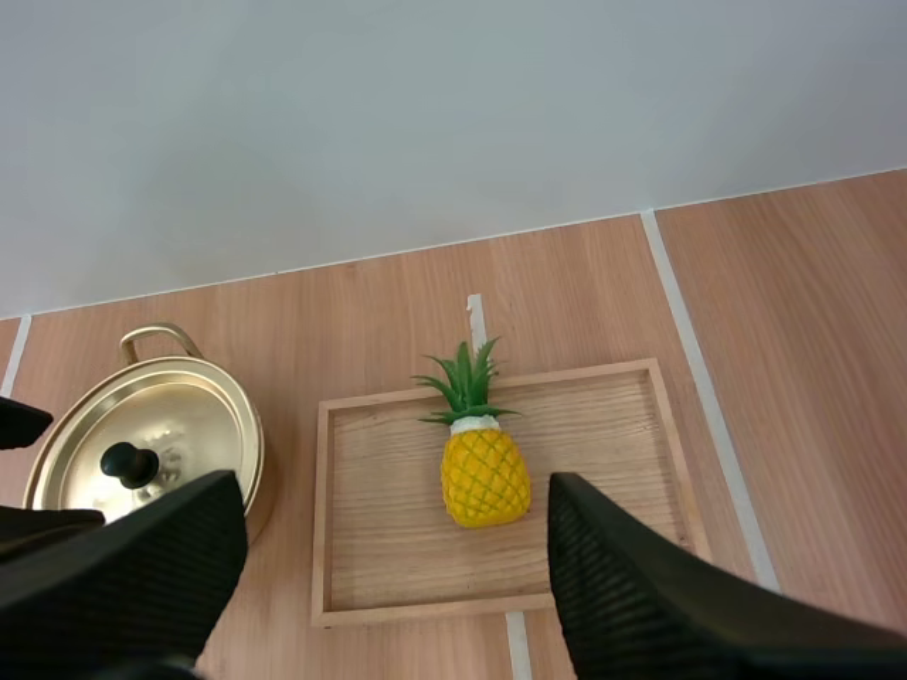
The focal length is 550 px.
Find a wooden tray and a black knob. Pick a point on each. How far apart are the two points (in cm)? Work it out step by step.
Wooden tray: at (356, 565), depth ≈ 38.6 cm
Black knob: at (129, 463), depth ≈ 34.8 cm
Gap in the image plane ≈ 16.0 cm
Depth gap = 38.6 − 34.8 = 3.8 cm
Distance = √(gap in the image plane² + depth gap²) = √(16.0² + 3.8²) = 16.4 cm
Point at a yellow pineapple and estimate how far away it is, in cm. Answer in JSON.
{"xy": [482, 461], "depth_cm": 34.7}
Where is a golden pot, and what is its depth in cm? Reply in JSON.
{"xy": [150, 442], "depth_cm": 37.9}
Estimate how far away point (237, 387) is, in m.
0.385
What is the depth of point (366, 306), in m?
0.492
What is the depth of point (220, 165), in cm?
39.1
